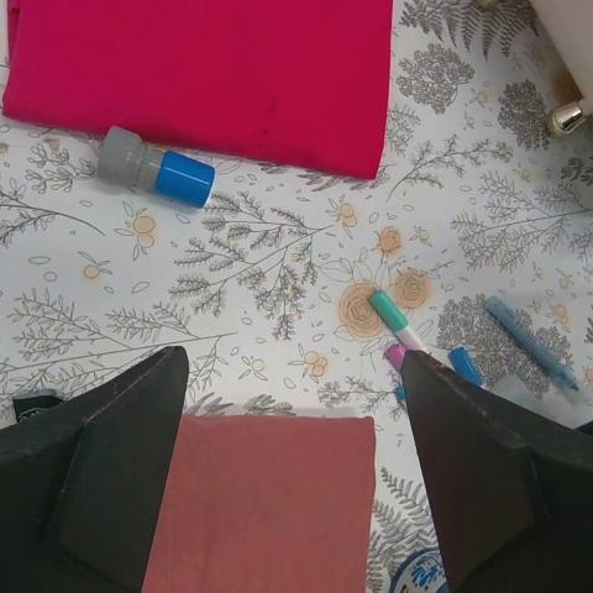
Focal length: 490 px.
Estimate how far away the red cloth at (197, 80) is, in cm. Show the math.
Physical span ≈ 23.9 cm
Endpoints: (10, 73), (386, 89)
Apparent span = √((386 − 10)² + (89 − 73)²) = 376 px
Depth = focal length × physical span / apparent span = 490 × 23.9 / 376 = 31.1 cm
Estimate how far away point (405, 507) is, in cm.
33.4
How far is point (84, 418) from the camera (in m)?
0.089
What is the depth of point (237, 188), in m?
0.321
